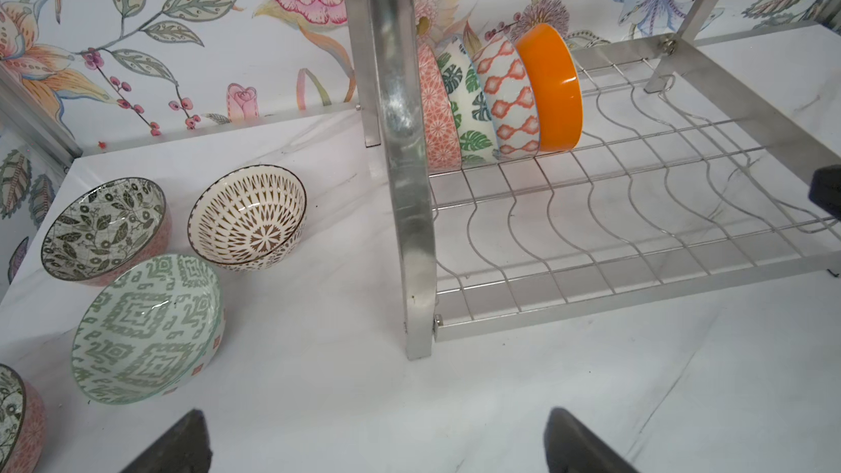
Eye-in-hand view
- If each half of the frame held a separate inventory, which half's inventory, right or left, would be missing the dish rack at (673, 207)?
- left
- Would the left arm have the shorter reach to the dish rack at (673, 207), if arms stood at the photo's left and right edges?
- no
